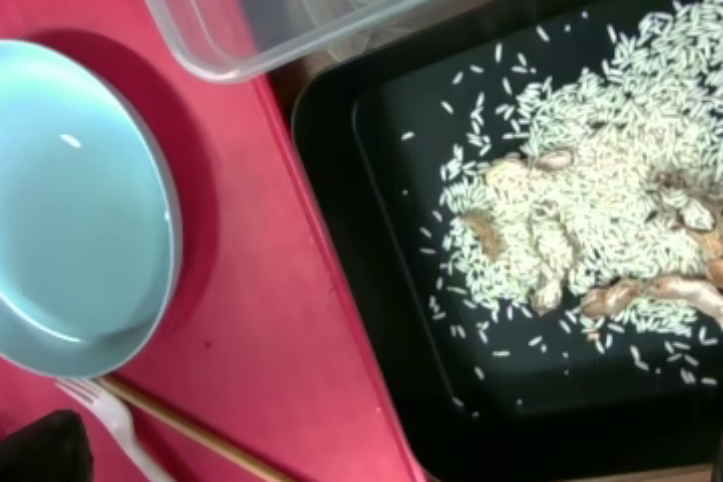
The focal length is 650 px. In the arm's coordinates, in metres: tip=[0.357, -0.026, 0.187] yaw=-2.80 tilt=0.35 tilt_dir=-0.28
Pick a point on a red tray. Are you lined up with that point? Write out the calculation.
Red tray: at (254, 358)
Going straight down, the gripper lands at: (535, 191)
Error right in the picture ≈ -0.142 m
Error up in the picture ≈ -0.100 m
Picture right, in the arm's axes = (cos(yaw), sin(yaw)) = (cos(-2.80), sin(-2.80)) = (-0.942, -0.335)
Picture up, in the arm's axes = (-sin(yaw), cos(yaw)) = (0.335, -0.942)
Move = error right × picture right + error up × picture up = -0.142 × (-0.942, -0.335) + (-0.100) × (0.335, -0.942) = (0.100, 0.142) m
Goal = tip + move = (0.357, -0.026) + (0.100, 0.142) = (0.457, 0.116) m
Length of the move = √(0.100² + 0.142²) = 0.174 m
Lined up (within 0.02 m)? 0.174 ≥ 0.02, so no
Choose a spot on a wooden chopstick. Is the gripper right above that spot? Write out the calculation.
Wooden chopstick: at (115, 386)
Going straight down, the gripper lands at: (535, 191)
Error right in the picture ≈ -0.231 m
Error up in the picture ≈ -0.130 m
Picture right, in the arm's axes = (cos(yaw), sin(yaw)) = (cos(-2.80), sin(-2.80)) = (-0.942, -0.335)
Picture up, in the arm's axes = (-sin(yaw), cos(yaw)) = (0.335, -0.942)
Move = error right × picture right + error up × picture up = -0.231 × (-0.942, -0.335) + (-0.130) × (0.335, -0.942) = (0.174, 0.200) m
Goal = tip + move = (0.357, -0.026) + (0.174, 0.200) = (0.531, 0.174) m
Length of the move = √(0.174² + 0.200²) = 0.265 m
Lined up (within 0.02 m)? 0.265 ≥ 0.02, so no
